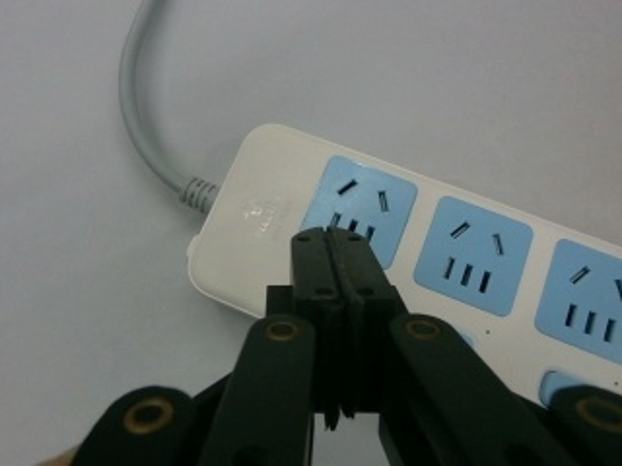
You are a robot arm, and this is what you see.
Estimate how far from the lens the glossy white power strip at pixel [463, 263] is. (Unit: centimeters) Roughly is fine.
15 centimeters

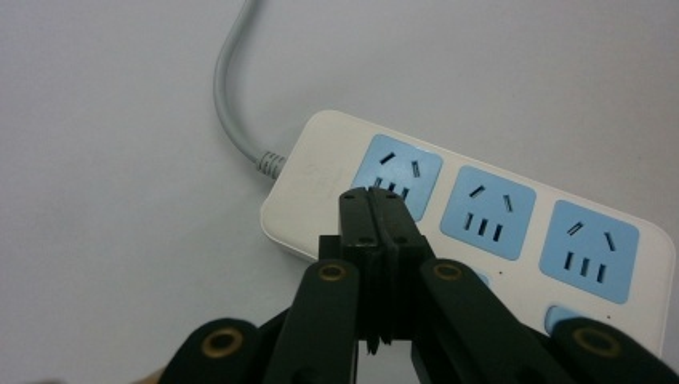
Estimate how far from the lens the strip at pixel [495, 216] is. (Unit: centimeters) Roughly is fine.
15 centimeters

